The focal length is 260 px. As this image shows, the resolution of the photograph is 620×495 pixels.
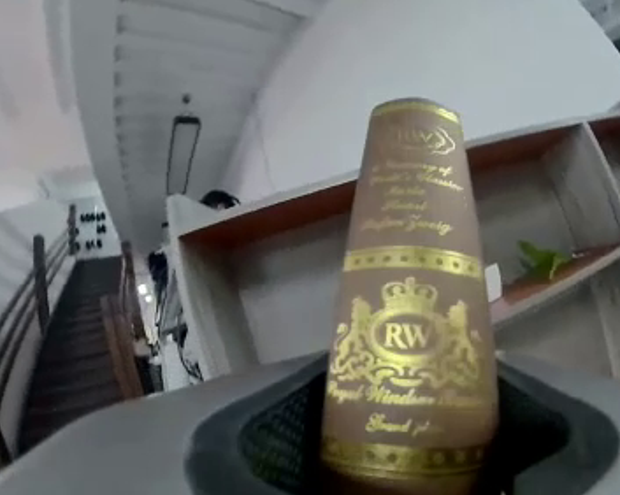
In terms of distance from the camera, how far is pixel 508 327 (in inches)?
13.57

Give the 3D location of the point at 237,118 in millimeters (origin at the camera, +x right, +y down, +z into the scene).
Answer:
(-718, -1171, 2387)

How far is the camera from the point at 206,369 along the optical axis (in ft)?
1.025

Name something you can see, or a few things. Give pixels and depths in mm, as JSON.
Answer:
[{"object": "book", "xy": [406, 304], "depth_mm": 77}]

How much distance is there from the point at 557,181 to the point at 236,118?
257.8 cm

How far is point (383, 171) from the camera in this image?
0.104m

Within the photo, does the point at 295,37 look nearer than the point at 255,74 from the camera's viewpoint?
Yes

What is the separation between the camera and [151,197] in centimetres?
331.0

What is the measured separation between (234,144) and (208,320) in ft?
8.974

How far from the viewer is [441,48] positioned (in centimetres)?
71.1

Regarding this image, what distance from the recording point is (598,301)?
0.963ft

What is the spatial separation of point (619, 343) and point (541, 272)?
0.236m

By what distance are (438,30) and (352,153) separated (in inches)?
25.85

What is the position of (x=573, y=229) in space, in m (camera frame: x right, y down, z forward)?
(0.466, -0.025, 0.321)

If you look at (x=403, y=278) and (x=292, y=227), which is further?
(x=292, y=227)

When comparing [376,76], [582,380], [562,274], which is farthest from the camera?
[376,76]

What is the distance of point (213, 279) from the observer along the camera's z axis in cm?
39.4

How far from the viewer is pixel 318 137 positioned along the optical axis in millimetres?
1426
